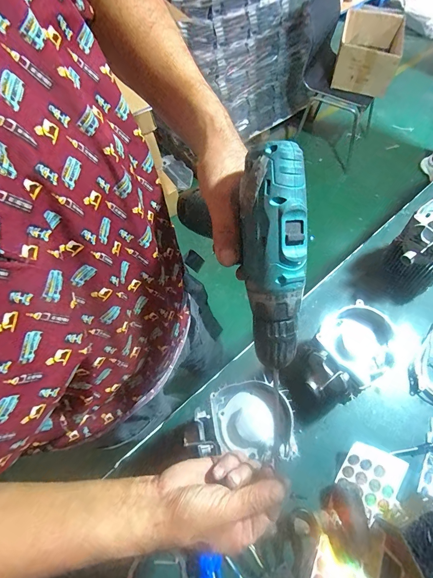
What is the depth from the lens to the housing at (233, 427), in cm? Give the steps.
Edges: (183, 440), (296, 440)
Physical span parallel to the image plane ≈ 16.4 cm
Span in the image = 296 − 183 = 113 px
Focal length ≈ 300 px
Distance from the camera = focal length × physical span ÷ span in the image = 300 × 16.4 ÷ 113 = 43.5 cm
